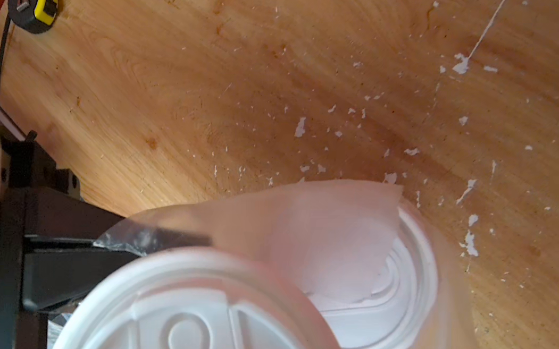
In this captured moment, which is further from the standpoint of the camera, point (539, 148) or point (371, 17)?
point (371, 17)

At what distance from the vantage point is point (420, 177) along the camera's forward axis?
14.19 inches

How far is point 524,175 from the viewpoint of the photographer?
0.347 meters

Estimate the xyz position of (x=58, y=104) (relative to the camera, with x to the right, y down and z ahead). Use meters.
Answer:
(-0.307, -0.093, 0.454)

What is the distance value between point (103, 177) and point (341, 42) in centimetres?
30.9

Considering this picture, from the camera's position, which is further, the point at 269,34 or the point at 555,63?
the point at 269,34

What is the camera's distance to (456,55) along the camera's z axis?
0.367m

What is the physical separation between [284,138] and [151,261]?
0.306 metres

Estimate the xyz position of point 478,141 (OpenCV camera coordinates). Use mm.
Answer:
(162, -24, 356)

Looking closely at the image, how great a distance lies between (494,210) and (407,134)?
9.1cm

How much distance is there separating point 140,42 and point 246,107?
0.543ft

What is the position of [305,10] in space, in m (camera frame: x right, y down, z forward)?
(0.021, -0.154, 0.399)

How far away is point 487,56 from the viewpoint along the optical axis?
362mm

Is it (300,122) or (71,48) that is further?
(71,48)

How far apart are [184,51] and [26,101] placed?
0.260 metres

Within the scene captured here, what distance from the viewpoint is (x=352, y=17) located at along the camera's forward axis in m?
0.388

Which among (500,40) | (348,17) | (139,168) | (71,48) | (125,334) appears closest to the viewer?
(125,334)

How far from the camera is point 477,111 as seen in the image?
35.9 centimetres

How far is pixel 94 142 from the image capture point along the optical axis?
43.6cm

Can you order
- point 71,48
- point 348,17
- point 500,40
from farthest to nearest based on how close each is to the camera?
point 71,48 → point 348,17 → point 500,40

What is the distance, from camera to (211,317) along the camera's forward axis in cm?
8.5

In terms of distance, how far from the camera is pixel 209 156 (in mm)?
402
